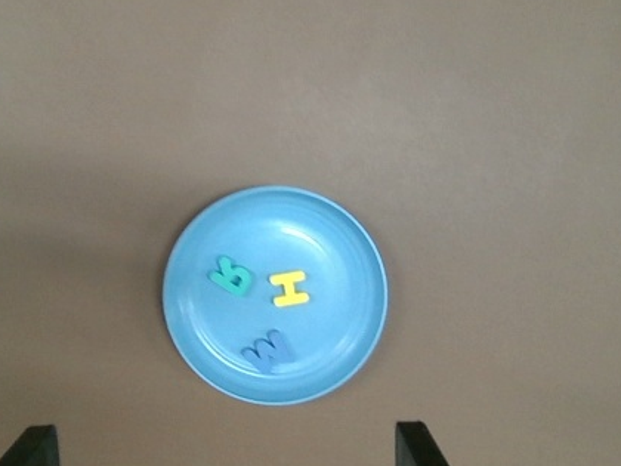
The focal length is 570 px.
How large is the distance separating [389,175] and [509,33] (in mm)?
163

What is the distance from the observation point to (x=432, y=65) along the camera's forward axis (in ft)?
1.684

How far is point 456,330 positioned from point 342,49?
10.93 inches

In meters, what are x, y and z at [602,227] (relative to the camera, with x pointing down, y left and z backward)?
(-0.006, -0.267, -0.545)

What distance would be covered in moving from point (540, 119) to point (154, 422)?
45.3 centimetres

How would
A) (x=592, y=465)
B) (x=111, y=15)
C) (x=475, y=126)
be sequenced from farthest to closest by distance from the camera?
1. (x=592, y=465)
2. (x=475, y=126)
3. (x=111, y=15)

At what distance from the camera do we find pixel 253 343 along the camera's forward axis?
0.525 meters

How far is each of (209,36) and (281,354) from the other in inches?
11.52

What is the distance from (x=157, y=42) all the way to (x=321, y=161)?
17.9 cm

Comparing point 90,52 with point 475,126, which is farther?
point 475,126

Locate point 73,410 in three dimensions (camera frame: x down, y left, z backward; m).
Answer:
(0.168, 0.225, -0.527)

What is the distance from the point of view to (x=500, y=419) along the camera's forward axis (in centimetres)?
56.2

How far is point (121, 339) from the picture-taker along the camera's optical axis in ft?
1.712

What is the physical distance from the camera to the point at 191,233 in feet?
1.621

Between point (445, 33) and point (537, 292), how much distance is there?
0.824ft

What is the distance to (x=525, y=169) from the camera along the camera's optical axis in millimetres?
532

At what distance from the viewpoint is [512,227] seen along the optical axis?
538 mm

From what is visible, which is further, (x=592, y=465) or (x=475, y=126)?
(x=592, y=465)

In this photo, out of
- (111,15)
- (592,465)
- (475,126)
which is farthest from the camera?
(592,465)

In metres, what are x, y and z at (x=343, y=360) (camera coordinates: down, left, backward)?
(0.115, -0.029, -0.526)

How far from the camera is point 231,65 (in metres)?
0.498

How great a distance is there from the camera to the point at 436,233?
53.3cm

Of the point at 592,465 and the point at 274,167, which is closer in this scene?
the point at 274,167
